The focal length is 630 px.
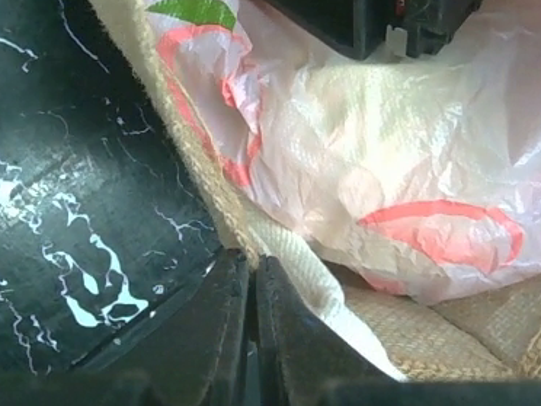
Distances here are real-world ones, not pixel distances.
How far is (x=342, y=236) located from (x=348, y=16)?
2.68 inches

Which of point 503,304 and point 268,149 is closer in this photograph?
point 268,149

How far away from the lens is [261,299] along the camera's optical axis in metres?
0.12

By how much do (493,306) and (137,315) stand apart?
231 mm

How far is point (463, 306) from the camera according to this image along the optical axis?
224 mm

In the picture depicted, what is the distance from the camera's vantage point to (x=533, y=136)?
8.14 inches

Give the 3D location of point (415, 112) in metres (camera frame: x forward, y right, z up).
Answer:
(0.203, 0.047, 0.029)

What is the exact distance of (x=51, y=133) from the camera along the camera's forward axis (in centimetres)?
34.1

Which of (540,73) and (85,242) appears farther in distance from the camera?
(85,242)

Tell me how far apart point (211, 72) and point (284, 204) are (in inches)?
1.84

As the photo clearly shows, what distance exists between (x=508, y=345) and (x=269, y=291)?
13.5 cm

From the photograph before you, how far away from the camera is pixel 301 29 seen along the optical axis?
0.20m

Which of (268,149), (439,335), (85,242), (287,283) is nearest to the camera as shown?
(287,283)

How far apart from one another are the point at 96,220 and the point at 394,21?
23.3cm

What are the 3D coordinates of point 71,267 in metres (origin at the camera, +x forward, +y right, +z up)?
(0.361, -0.114, -0.037)

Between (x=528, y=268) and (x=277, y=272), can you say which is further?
(x=528, y=268)

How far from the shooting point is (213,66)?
0.18 meters

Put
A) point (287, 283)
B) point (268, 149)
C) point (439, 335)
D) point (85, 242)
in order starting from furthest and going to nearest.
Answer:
1. point (85, 242)
2. point (439, 335)
3. point (268, 149)
4. point (287, 283)

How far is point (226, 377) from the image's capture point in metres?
0.08

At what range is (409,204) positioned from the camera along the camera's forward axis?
0.660 ft

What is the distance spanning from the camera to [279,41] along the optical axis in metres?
0.20

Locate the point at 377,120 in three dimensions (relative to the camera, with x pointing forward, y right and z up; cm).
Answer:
(20.1, 3.4, 2.6)

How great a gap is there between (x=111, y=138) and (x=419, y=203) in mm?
211
